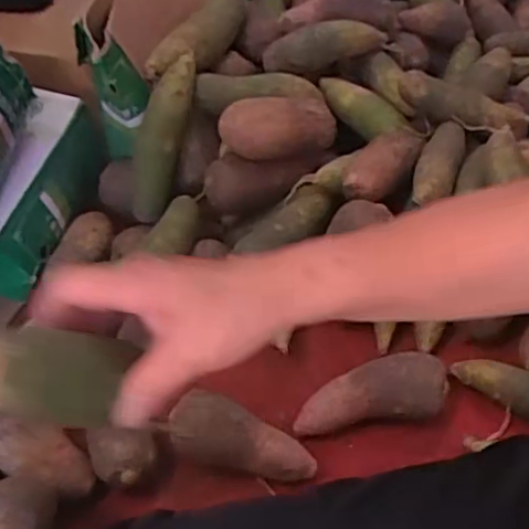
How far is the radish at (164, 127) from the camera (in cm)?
87.2
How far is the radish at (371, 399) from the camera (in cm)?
78.9
